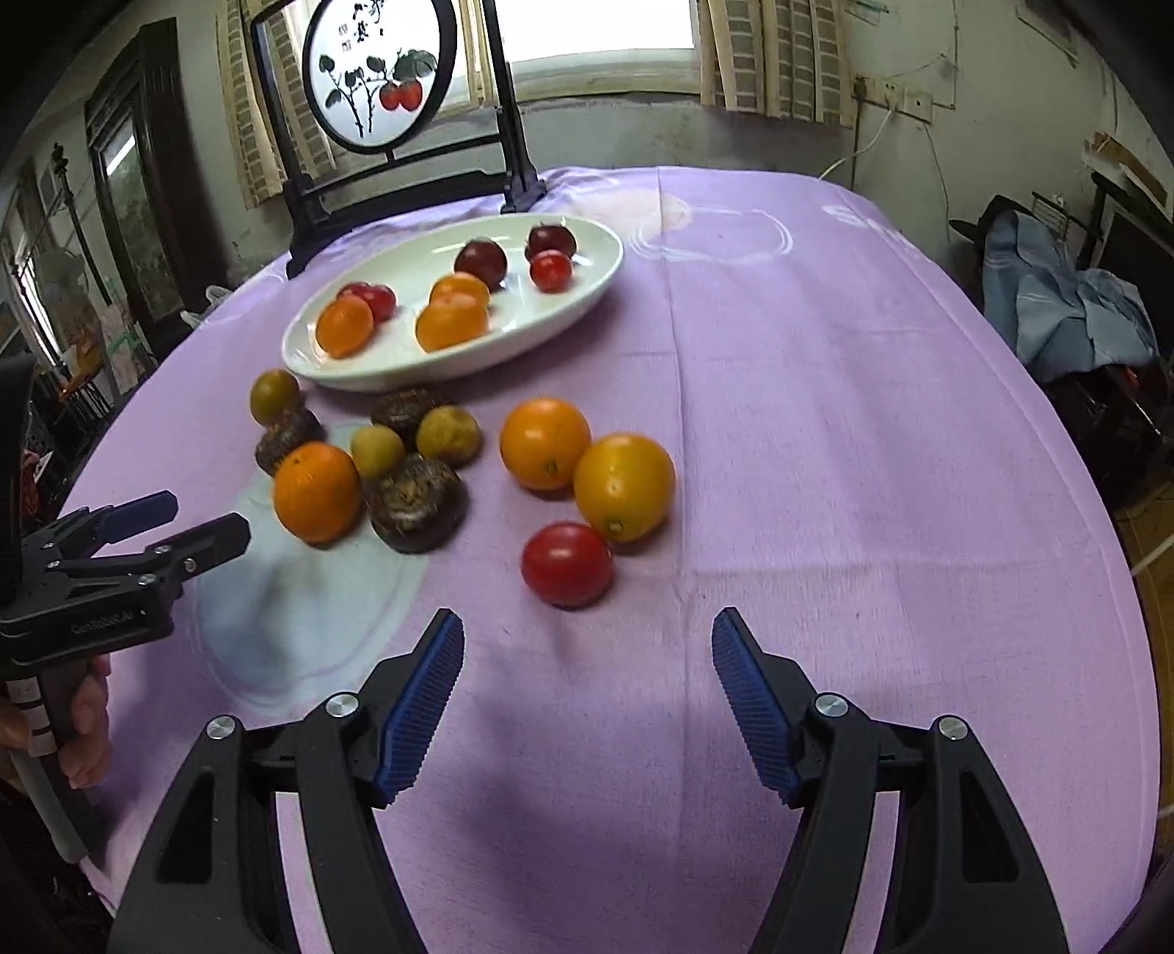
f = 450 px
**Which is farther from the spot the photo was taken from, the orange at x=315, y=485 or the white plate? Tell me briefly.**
The white plate, I'd say.

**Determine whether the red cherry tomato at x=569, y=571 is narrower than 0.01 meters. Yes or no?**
No

